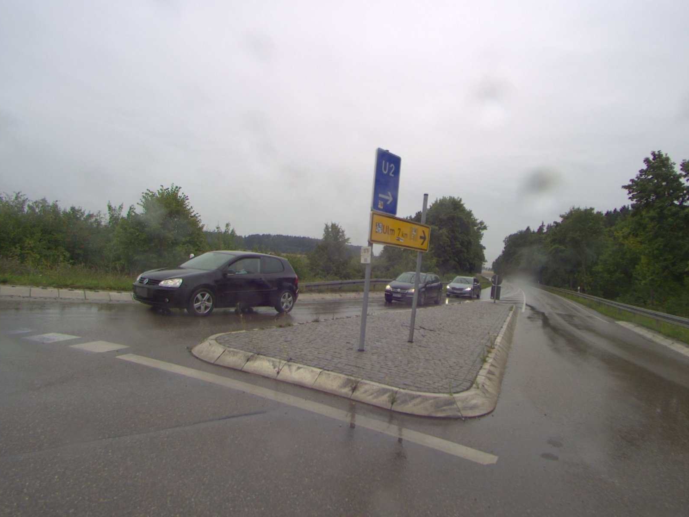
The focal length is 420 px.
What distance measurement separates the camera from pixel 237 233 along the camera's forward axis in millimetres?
31158

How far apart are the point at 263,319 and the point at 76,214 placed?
17.3m

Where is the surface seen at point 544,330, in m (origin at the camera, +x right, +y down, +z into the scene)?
(6.63, 2.29, 13.80)

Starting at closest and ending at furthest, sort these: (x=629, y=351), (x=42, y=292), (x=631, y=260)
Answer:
(x=42, y=292)
(x=629, y=351)
(x=631, y=260)

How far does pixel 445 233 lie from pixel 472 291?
42823 millimetres

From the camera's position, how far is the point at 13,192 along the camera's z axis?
22.0 meters

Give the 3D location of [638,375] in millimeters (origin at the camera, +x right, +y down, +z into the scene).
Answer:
(5555, 2120, 7754)

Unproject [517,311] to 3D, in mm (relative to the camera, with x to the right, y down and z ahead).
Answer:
(8234, 2423, 19829)

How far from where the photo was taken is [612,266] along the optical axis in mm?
45112

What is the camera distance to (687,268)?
2470 cm

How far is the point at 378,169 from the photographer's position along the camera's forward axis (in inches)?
249

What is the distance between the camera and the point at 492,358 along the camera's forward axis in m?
6.89

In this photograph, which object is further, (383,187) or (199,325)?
(199,325)

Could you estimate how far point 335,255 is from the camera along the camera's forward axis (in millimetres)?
32836

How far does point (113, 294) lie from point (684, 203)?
118 ft

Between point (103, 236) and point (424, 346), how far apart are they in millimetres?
20663

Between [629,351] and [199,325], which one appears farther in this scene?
[629,351]

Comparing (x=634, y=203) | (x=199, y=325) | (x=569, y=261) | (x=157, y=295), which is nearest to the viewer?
(x=199, y=325)

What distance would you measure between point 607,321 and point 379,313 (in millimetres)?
14854

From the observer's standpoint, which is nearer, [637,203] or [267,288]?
[267,288]

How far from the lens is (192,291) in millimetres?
8903

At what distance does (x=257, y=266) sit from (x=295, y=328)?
4.71m

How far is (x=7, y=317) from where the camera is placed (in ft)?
23.1
